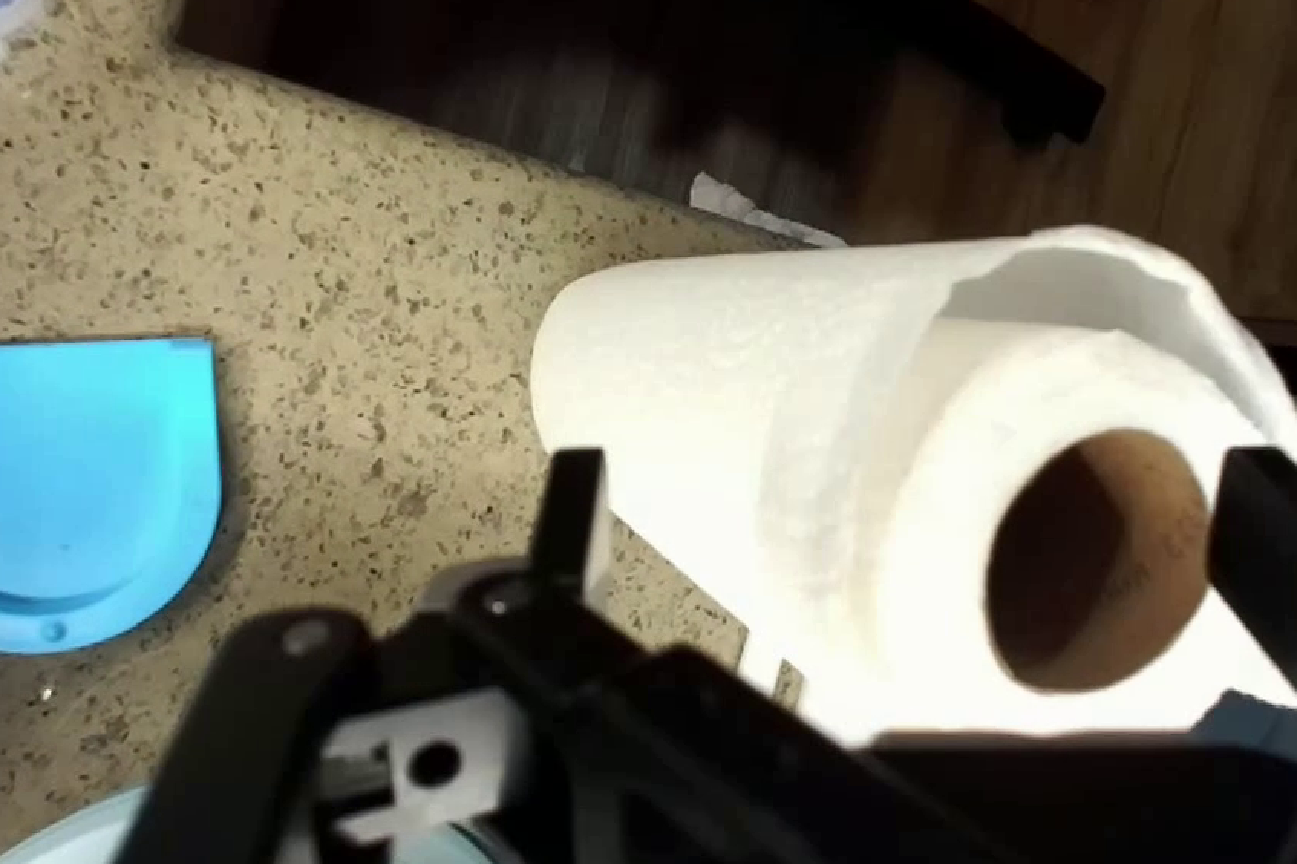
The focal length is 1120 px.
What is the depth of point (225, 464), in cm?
39.6
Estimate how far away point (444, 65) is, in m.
1.21
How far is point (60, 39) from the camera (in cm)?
36.6
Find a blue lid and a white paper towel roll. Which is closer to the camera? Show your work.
Blue lid: pixel (43, 472), depth ≈ 37.3 cm
White paper towel roll: pixel (982, 373), depth ≈ 17.2 cm
Compare the depths: 17.2 < 37.3
Answer: white paper towel roll
